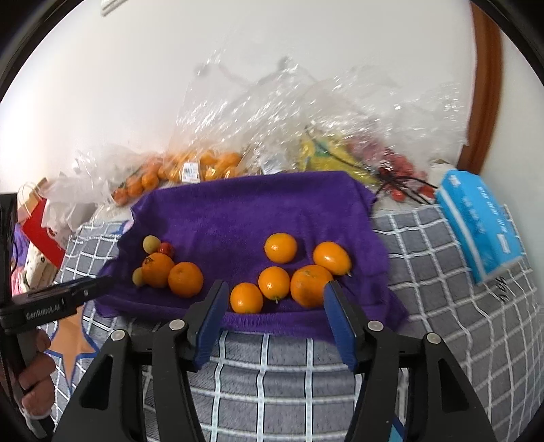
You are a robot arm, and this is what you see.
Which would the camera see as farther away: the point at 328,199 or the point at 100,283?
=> The point at 328,199.
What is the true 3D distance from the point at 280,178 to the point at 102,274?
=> 29 centimetres.
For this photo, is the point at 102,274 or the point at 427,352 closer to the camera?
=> The point at 427,352.
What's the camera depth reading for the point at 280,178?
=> 30 centimetres.
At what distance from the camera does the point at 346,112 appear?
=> 26 centimetres.
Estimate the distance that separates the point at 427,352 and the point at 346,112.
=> 30 centimetres.
